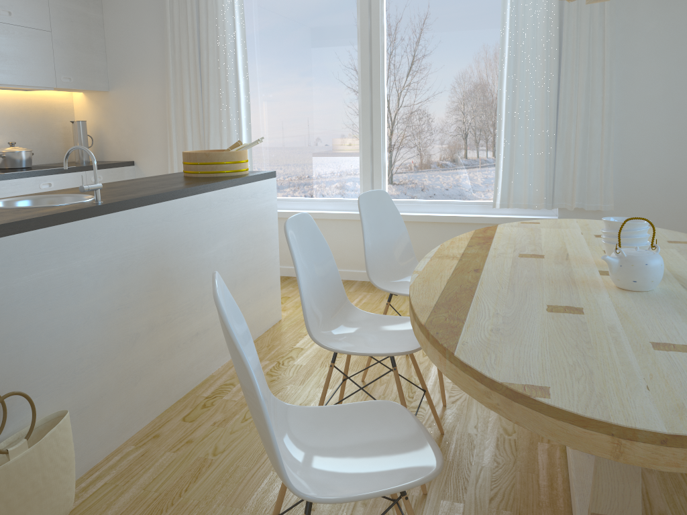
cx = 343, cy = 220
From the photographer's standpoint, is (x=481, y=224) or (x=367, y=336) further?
(x=481, y=224)

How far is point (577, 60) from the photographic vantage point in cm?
393

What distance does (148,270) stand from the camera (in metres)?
2.46

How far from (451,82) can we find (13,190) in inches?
123

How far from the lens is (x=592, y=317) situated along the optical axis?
4.92ft

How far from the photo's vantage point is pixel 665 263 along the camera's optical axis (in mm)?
2035

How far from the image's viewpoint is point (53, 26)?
4.52m

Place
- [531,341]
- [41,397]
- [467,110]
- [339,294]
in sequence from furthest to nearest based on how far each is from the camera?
[467,110] → [339,294] → [41,397] → [531,341]

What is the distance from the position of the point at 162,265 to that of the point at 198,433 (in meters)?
0.71

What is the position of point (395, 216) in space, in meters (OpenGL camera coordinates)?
(0.26, 0.02, -3.01)

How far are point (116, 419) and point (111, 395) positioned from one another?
107 millimetres

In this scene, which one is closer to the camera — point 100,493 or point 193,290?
point 100,493

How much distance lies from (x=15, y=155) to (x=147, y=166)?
1054 millimetres

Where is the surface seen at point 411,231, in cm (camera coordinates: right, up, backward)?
(52, -8, -452)

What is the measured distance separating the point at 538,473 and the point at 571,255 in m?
0.78

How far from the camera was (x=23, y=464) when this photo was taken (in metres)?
1.69

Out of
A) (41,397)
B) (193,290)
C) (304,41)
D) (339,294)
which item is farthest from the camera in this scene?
(304,41)

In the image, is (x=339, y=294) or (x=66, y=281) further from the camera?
(x=339, y=294)

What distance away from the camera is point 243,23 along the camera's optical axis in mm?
4647

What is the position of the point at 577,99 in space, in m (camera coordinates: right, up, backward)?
(1.56, 0.80, -3.96)

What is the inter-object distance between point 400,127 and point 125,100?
239 cm

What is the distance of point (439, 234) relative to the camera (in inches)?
175

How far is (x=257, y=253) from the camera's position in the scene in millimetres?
3447
